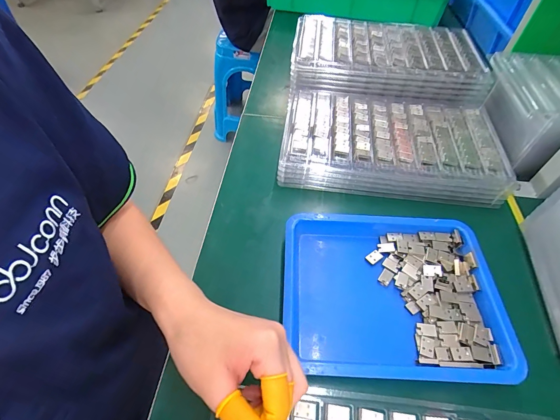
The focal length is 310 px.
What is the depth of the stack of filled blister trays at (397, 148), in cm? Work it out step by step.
Opposite edges: (281, 141), (511, 165)
Real size ~ 33.2 cm
Size in pixels = sqrt((511 - 281)**2 + (165 - 141)**2) = 231 px
Depth = focal length * real size / size in pixels = 310 * 33.2 / 231 = 44.6 cm
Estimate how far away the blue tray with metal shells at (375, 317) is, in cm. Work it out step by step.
Opposite edges: (283, 321), (515, 332)
Real size ~ 24.2 cm
Size in pixels = sqrt((515 - 283)**2 + (332 - 321)**2) = 232 px
Depth = focal length * real size / size in pixels = 310 * 24.2 / 232 = 32.3 cm
